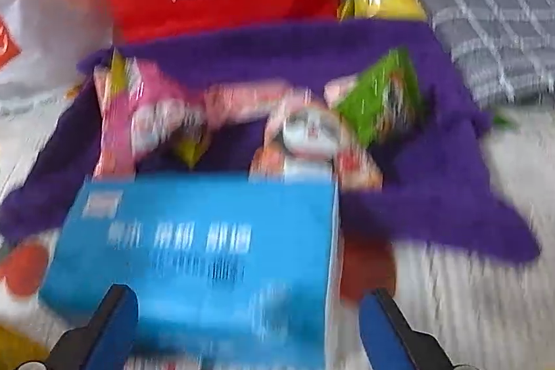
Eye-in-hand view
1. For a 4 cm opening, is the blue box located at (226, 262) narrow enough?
no
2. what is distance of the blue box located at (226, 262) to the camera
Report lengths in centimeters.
approximately 18.2 cm
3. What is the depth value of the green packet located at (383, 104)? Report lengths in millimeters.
approximately 243 mm
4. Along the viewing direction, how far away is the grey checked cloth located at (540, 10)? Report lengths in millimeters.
approximately 297 mm
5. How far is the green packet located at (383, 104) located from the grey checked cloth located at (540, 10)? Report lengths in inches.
approximately 9.7 in
